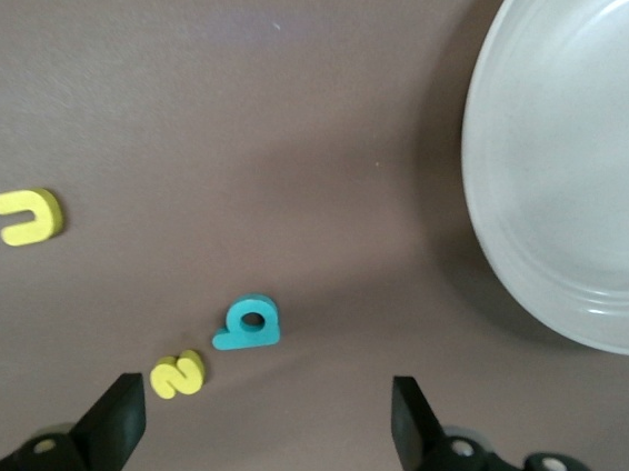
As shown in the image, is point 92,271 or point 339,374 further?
point 339,374

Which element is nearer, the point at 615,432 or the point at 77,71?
the point at 77,71

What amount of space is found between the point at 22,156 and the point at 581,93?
244 millimetres

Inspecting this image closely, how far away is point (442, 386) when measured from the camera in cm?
22.3

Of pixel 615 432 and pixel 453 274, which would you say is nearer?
pixel 453 274

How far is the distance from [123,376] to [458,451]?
10.5 cm

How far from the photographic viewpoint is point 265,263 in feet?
0.660

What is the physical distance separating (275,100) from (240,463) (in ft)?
0.614

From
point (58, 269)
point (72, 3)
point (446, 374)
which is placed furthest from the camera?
point (446, 374)

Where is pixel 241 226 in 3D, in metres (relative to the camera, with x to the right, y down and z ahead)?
(-0.033, -0.004, 0.196)

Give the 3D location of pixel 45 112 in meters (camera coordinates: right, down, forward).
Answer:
(-0.116, -0.053, 0.179)

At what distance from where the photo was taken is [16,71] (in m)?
0.174

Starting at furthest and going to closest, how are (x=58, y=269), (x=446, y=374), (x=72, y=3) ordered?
1. (x=446, y=374)
2. (x=58, y=269)
3. (x=72, y=3)

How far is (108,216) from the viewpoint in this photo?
0.628ft

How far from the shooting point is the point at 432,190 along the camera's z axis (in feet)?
0.644

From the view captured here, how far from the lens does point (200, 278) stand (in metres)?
0.201

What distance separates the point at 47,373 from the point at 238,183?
0.137m

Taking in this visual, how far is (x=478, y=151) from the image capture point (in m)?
0.177

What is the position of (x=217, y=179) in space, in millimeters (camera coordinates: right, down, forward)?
(-43, -25, 190)

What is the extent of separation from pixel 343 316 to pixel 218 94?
0.117m

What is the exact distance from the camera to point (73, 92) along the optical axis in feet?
0.582

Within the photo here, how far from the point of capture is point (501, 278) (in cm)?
18.0

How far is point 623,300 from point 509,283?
0.233 feet
